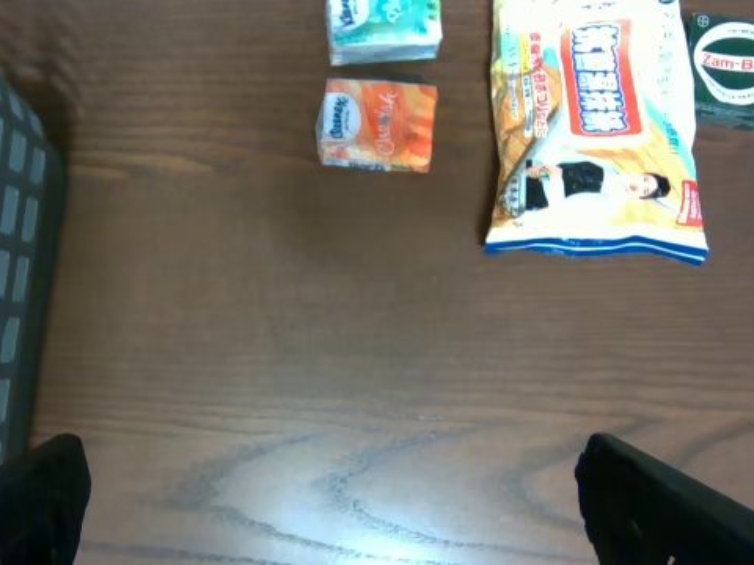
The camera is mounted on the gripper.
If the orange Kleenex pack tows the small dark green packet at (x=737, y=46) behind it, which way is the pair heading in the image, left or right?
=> left
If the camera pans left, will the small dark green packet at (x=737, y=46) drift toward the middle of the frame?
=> no
